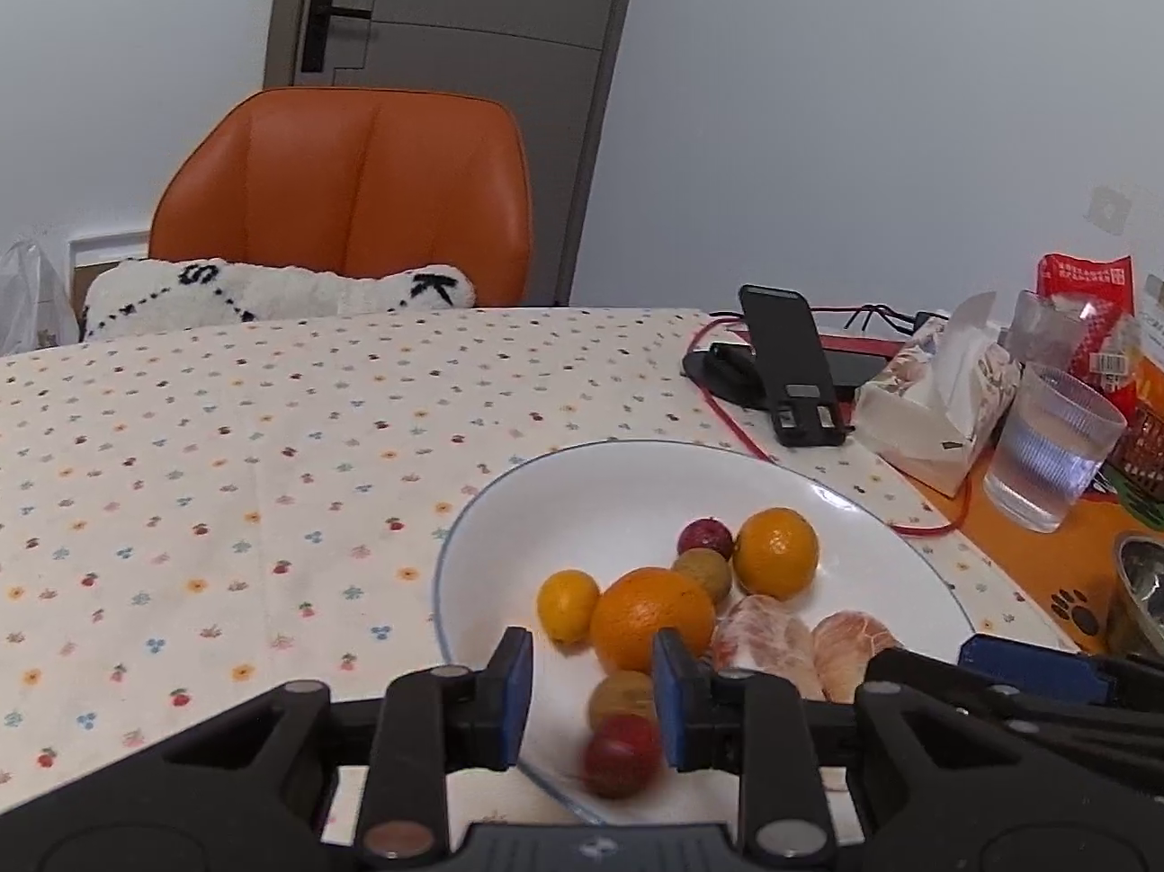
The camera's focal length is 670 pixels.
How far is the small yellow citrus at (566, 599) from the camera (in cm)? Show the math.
True size ≈ 2.8 cm
Opposite edges: (554, 645), (575, 570)
Size in pixels = √((575 − 554)² + (645 − 570)²) = 78 px
Depth = focal length × true size / size in pixels = 670 × 2.8 / 78 = 24.1 cm
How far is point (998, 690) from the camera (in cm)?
13.8
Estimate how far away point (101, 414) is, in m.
0.308
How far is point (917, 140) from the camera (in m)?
0.845
